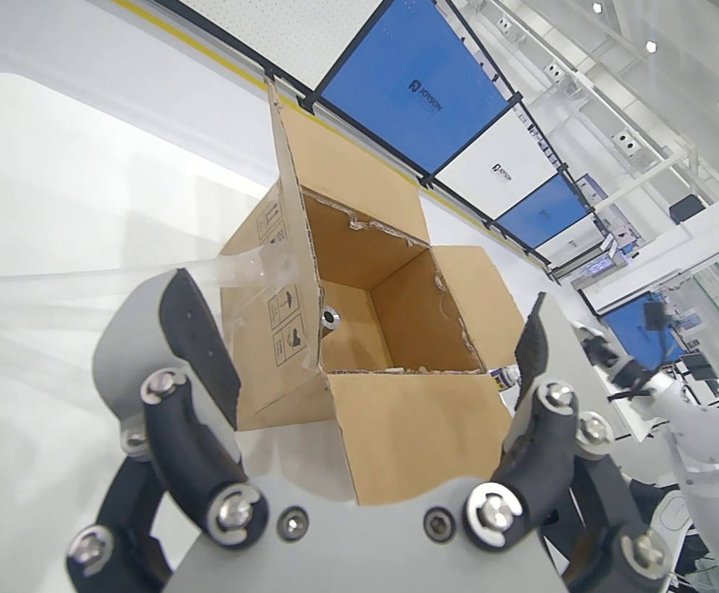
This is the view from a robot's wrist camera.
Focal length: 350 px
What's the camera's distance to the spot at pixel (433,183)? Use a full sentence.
The camera's distance to the spot at pixel (433,183) comes out to 3.55 meters.
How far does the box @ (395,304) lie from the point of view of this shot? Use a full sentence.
The picture puts the box @ (395,304) at a depth of 0.62 meters.
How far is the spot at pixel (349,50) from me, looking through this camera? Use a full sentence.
The picture puts the spot at pixel (349,50) at a depth of 2.28 meters.
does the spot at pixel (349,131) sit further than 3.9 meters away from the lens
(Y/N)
N.
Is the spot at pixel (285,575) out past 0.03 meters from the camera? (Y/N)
Y.
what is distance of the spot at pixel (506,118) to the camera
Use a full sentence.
The distance between the lens and the spot at pixel (506,118) is 3.07 meters.
